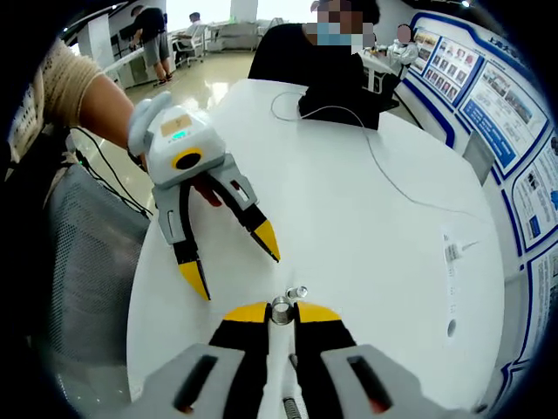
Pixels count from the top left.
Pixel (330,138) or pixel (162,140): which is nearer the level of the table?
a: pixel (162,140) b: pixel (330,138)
b
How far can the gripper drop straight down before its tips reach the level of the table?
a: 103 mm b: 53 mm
a
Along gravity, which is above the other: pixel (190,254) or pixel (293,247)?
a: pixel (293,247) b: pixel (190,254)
b
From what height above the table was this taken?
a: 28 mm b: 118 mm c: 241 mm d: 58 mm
c
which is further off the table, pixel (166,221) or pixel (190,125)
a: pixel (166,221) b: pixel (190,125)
b
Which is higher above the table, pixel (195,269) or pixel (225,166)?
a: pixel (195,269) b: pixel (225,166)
b
